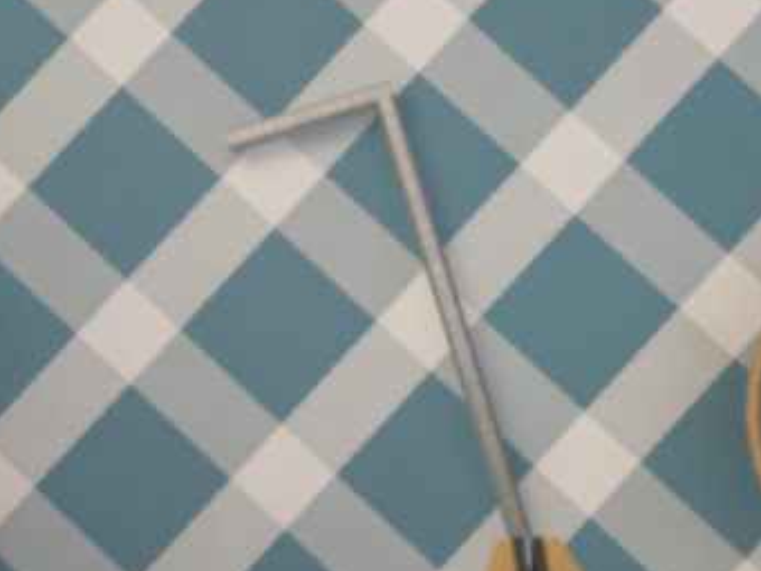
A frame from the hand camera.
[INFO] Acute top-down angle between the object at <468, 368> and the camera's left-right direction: 73°
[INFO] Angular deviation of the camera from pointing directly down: 8°
